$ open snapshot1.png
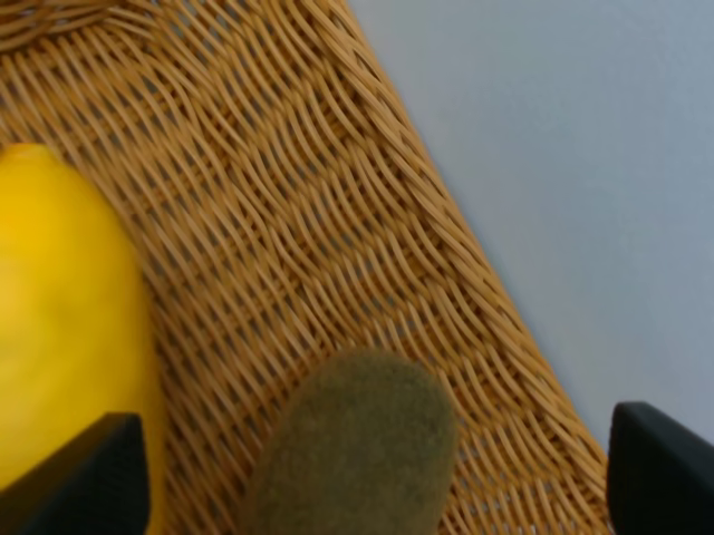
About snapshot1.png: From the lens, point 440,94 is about 233mm away.
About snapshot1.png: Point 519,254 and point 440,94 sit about 64mm from each other.
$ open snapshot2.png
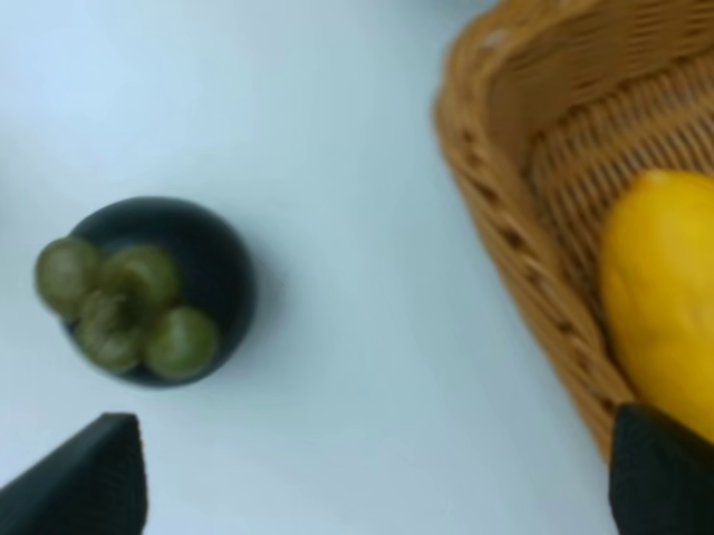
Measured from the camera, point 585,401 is 207mm away.
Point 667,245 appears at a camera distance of 214mm.
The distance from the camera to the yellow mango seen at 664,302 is 214mm.
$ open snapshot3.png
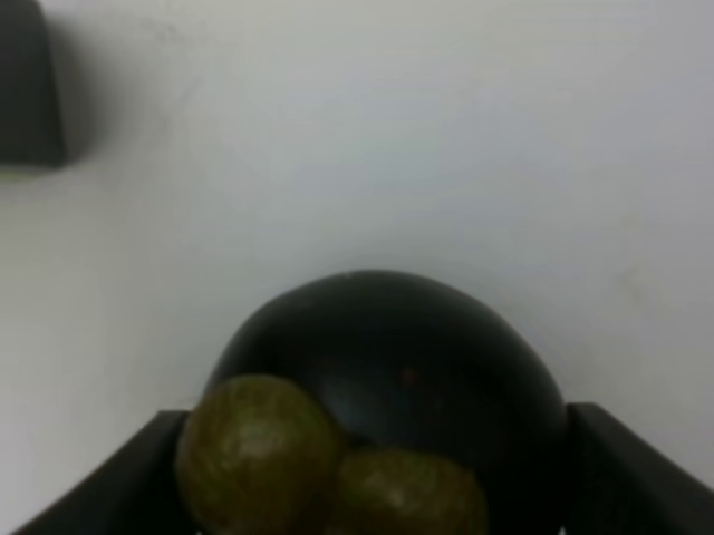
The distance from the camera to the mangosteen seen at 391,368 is 96mm.
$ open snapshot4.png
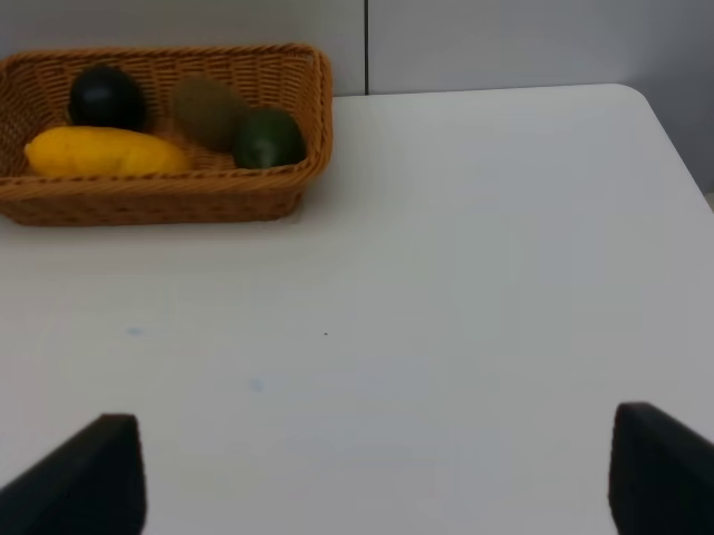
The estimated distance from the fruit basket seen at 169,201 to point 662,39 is 455mm.
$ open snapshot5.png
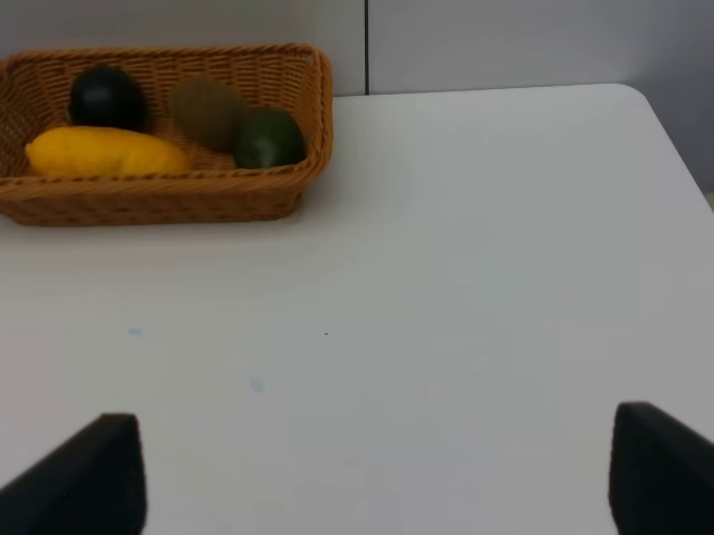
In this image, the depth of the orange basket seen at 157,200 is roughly 480mm.
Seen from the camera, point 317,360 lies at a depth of 424mm.
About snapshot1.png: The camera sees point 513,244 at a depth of 244mm.
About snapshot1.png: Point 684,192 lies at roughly 225mm from the camera.
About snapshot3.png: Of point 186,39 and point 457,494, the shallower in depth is point 457,494.
